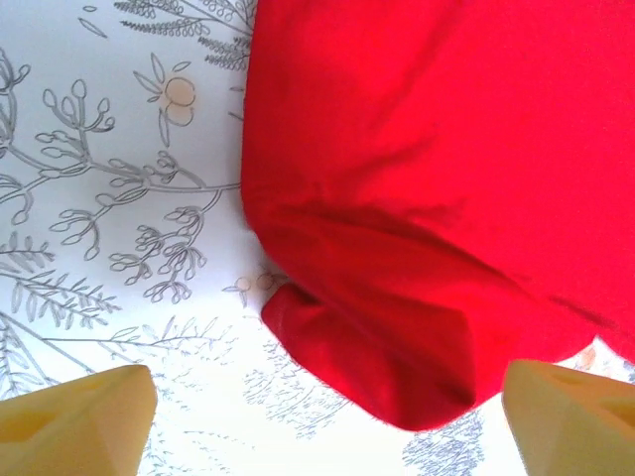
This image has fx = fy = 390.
To move the red cloth located at (x=440, y=171) off the picture by the shortest route, should it be slid left or right?
Right

When listing objects in order starting from the image's left edge, does the wallpaper located at (x=133, y=262) come before or after the gripper?
Before

Suppose the planner mirrors the frame horizontally. Which side, right or left, holds the wallpaper located at (x=133, y=262)?
Right

